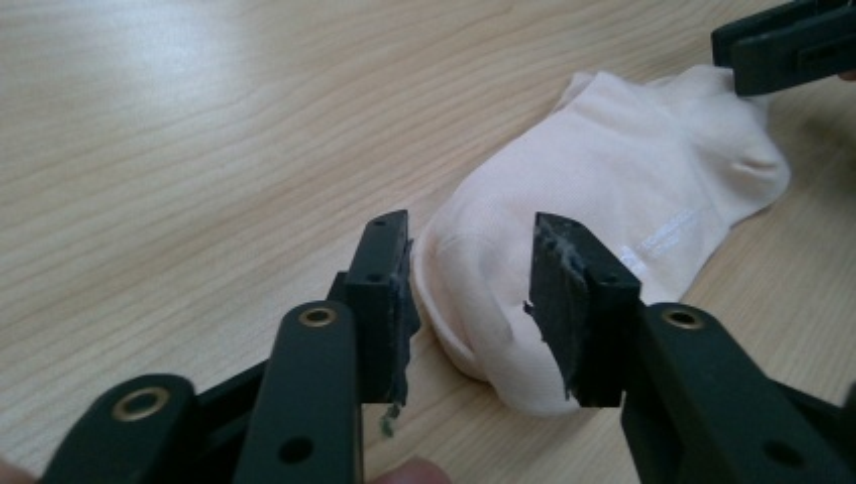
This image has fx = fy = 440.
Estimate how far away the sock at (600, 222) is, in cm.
15.8
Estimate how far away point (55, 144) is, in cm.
14.5
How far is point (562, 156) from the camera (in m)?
0.165
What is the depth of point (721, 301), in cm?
16.6
